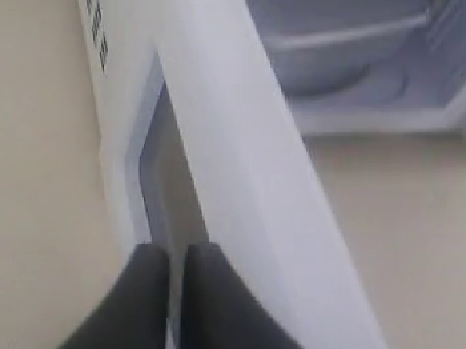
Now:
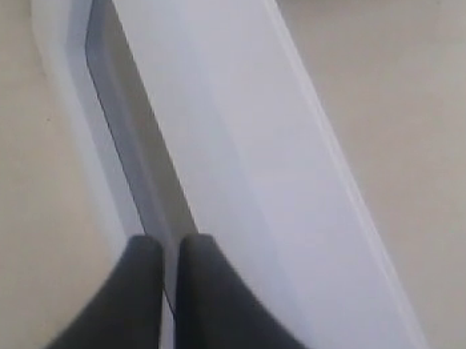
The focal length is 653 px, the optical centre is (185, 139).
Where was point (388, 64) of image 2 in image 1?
[399, 233]
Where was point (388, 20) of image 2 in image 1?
[400, 198]
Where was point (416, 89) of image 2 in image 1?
[425, 258]
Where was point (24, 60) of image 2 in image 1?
[88, 188]
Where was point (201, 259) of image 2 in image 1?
on the gripper
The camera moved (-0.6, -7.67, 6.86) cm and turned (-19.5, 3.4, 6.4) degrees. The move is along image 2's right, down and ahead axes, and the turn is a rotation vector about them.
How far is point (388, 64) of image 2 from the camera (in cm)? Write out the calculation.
Same point in image 1: (399, 233)
Lens distortion: small
Corrected for the turn = (399, 233) rotated by (19.5, -3.4, -6.4) degrees = (356, -13)
Parallax in y = -13 - 64 = -77 px
Pixels from centre = -13 - 139 = -152 px
Depth = (focal length * move down - pixels from centre * move ahead) / parallax = (653 * (-7.67) - (-152) * 6.86) / (-77) = (-5008.51 - (-1042.72)) / (-77) = -3965.79 / (-77) = 51.5 cm
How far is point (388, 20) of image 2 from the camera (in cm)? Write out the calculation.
Same point in image 1: (400, 198)
Lens distortion: small
Corrected for the turn = (400, 198) rotated by (19.5, -3.4, -6.4) degrees = (357, -50)
Parallax in y = -50 - 20 = -70 px
Pixels from centre = -50 - 139 = -189 px
Depth = (focal length * move down - pixels from centre * move ahead) / parallax = (653 * (-7.67) - (-189) * 6.86) / (-70) = (-5008.51 - (-1296.54)) / (-70) = -3711.97 / (-70) = 53.0 cm
